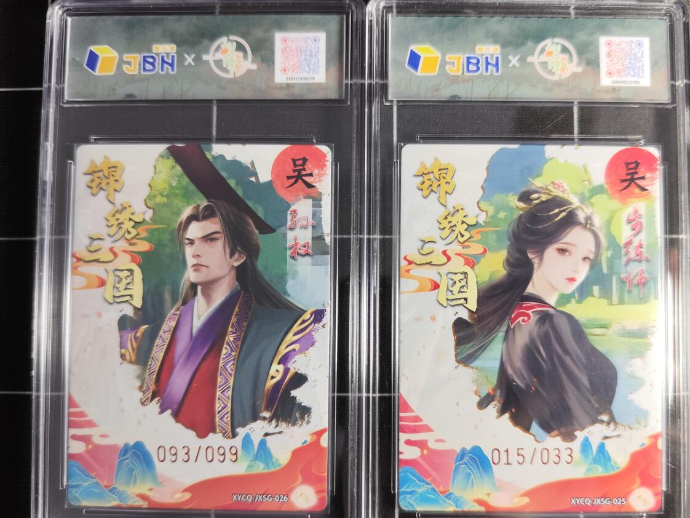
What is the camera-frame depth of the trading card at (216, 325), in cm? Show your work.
Opposite edges: (200, 144), (200, 509)
Physical span across the line of sight ≈ 8.9 cm
Span in the image = 509 - 144 = 365 px
Focal length ≈ 570 px
Distance = focal length * physical span / span in the image = 570 * 8.9 / 365 = 13.9 cm
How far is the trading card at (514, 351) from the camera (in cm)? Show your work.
Opposite edges: (530, 143), (530, 513)
Physical span across the line of sight ≈ 9.0 cm
Span in the image = 513 - 143 = 370 px
Distance = focal length * physical span / span in the image = 570 * 9.0 / 370 = 13.9 cm
